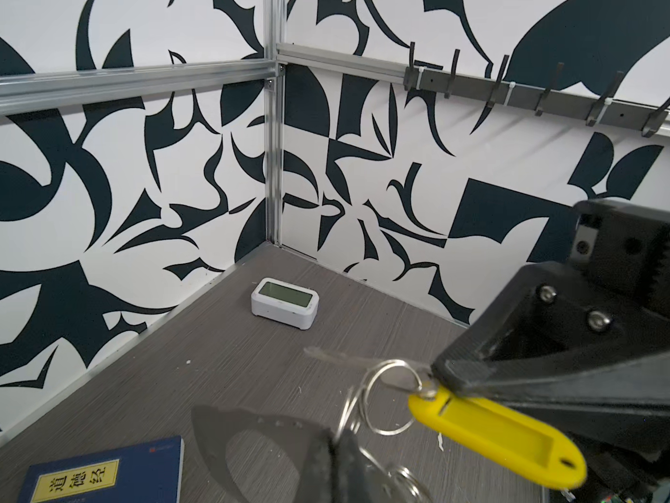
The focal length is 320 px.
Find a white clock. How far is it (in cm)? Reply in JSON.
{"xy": [283, 304], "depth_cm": 67.0}
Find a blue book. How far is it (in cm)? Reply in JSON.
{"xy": [96, 501], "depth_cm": 40.4}
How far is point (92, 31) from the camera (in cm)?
42.6
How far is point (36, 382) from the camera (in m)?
0.506
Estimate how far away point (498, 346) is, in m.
0.132
